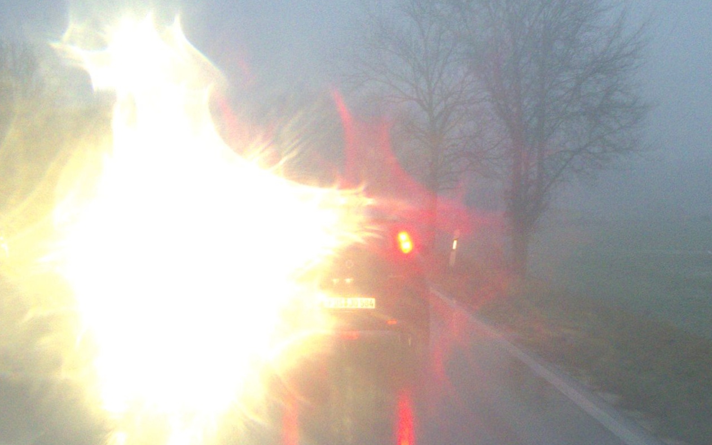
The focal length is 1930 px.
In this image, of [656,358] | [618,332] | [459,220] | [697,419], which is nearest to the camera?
[697,419]

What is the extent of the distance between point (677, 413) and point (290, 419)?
18.5 feet

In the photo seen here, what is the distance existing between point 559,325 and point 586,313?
110 centimetres

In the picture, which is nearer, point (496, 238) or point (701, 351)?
point (701, 351)

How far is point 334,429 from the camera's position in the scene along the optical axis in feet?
61.1

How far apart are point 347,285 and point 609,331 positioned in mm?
4286

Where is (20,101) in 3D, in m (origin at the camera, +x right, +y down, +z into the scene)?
(-12.80, -4.59, 73.71)

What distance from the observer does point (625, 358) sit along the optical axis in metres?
17.7

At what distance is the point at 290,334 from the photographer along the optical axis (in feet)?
61.5

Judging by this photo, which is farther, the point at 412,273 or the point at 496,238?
the point at 496,238

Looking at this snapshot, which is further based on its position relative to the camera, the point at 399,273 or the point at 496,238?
the point at 496,238

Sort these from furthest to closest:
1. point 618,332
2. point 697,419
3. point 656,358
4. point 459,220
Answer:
point 459,220, point 618,332, point 656,358, point 697,419

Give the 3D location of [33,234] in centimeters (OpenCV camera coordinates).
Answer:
(-682, 26, 4080)

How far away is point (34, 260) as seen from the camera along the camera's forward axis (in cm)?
4077

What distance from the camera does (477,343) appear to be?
1862 centimetres

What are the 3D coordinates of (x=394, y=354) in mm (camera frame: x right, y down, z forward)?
(369, 1271, 18717)

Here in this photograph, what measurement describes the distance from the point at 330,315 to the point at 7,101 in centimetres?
5674

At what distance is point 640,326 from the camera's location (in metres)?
22.0

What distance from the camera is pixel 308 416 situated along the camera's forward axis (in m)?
18.9

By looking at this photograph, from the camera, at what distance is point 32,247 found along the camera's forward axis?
4072 cm

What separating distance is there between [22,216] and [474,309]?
77.1 ft

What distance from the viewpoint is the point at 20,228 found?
134 ft

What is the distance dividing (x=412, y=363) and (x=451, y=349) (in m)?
0.40
